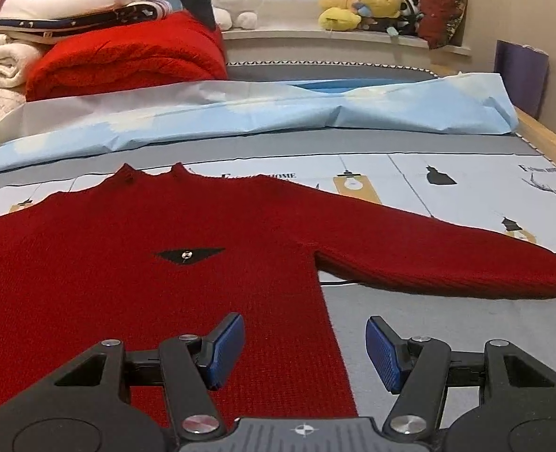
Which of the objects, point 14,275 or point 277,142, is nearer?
point 14,275

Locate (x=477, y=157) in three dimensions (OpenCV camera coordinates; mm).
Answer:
(405, -146, 632)

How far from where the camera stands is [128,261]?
399 millimetres

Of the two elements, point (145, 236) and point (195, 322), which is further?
point (145, 236)

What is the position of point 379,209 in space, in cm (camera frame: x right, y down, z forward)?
(13.8, -2.2, 46.8)

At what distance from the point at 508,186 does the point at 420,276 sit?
0.348 m

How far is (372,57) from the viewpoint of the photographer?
123.8 centimetres

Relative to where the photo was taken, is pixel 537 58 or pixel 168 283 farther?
pixel 537 58

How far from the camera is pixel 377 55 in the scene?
1.230 m

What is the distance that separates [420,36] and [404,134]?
0.837 meters

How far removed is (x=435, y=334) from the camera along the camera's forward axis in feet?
1.039

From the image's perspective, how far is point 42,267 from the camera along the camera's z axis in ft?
1.277

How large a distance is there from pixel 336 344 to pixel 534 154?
704 mm

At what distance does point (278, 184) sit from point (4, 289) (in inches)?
16.61

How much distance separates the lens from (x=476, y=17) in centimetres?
108.0

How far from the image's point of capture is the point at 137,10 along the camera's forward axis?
0.765 metres

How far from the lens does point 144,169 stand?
615 millimetres

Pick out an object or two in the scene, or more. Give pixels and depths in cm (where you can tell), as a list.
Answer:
- bed (474,347)
- small dark red knit sweater (144,272): 38.7 cm
- light blue sheet (262,111): 75.9 cm
- red quilt (125,55): 71.5 cm
